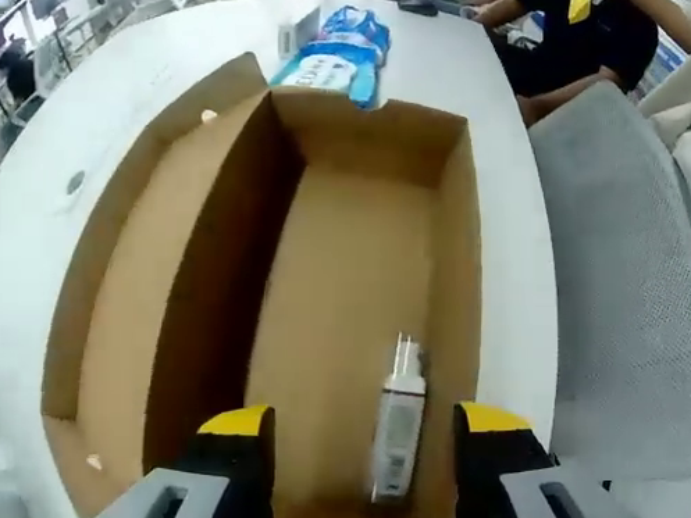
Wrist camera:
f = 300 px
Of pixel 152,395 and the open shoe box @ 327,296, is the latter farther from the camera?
yes
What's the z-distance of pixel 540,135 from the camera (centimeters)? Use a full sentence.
From the viewpoint of this photo, pixel 540,135 is 31.9 cm away.
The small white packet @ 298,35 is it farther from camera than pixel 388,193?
yes
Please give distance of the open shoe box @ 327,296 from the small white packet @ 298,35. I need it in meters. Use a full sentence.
Measured point to point, the open shoe box @ 327,296 and the small white packet @ 298,35 are 0.375 m apart.
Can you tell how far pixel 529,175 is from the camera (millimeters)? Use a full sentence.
Along the camera's viewing axis, pixel 529,175 is 292 mm out.
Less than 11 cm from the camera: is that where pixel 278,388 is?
no
